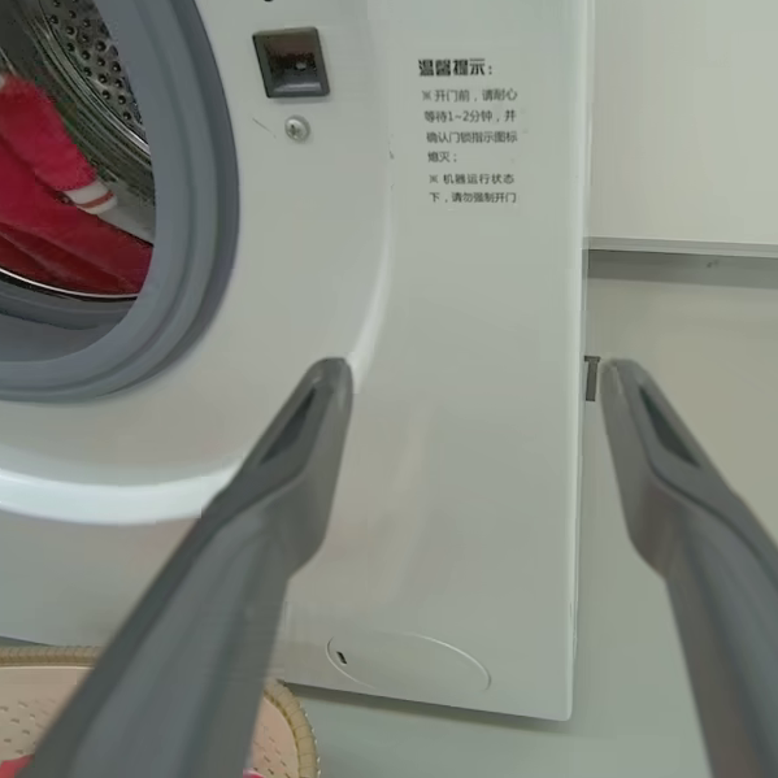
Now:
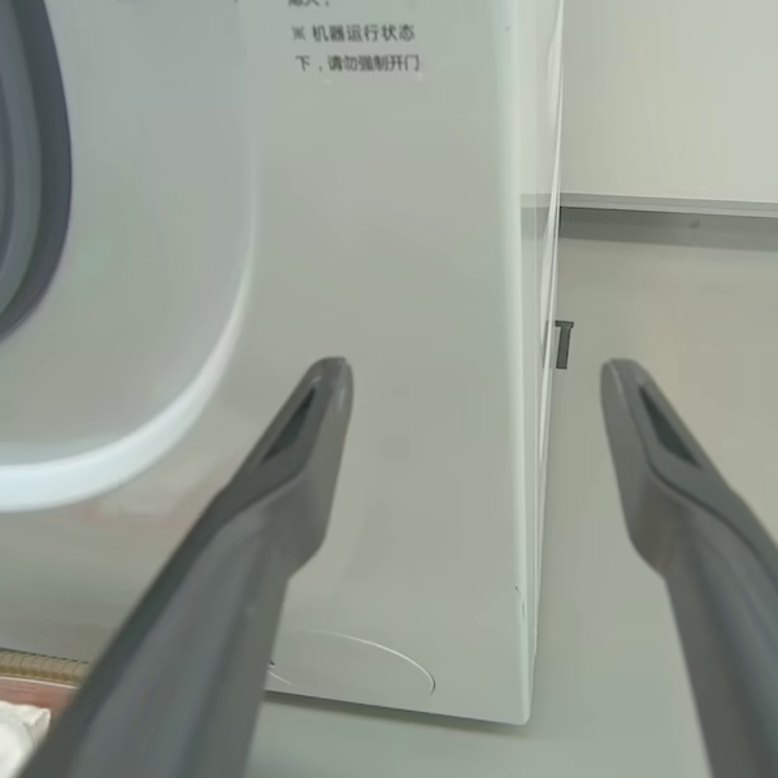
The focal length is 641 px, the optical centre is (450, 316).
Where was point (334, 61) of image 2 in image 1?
[456, 196]
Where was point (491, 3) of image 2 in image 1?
[568, 161]
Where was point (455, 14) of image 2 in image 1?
[543, 168]
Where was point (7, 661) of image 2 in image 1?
hidden
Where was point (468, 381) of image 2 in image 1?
[536, 416]
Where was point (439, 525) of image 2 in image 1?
[505, 533]
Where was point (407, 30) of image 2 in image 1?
[509, 177]
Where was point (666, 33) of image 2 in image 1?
[683, 92]
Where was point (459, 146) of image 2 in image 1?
[540, 250]
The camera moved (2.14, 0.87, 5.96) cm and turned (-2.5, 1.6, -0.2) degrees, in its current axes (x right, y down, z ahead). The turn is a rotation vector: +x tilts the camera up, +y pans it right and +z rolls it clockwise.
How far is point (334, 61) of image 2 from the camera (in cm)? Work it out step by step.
Match in image 1: (456, 196)
Lens distortion: small
With the camera's turn undone = (456, 196) rotated by (2.5, -1.6, 0.2) degrees = (439, 167)
Shift in y = 167 - 61 = 106 px
Pixels from centre = 167 - 316 = -149 px
Depth = (focal length × move down - pixels from centre × move ahead) / shift = (641 × 0.87 - (-149) × 5.96) / 106 = (557.67 - (-888.04)) / 106 = 1445.71 / 106 = 13.6 cm
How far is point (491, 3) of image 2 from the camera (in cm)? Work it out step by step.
Match in image 1: (568, 161)
Lens distortion: small
With the camera's turn undone = (568, 161) rotated by (2.5, -1.6, 0.2) degrees = (551, 132)
Shift in y = 132 - 3 = 129 px
Pixels from centre = 132 - 316 = -184 px
Depth = (focal length × move down - pixels from centre × move ahead) / shift = (641 × 0.87 - (-184) × 5.96) / 129 = (557.67 - (-1096.64)) / 129 = 1654.31 / 129 = 12.8 cm
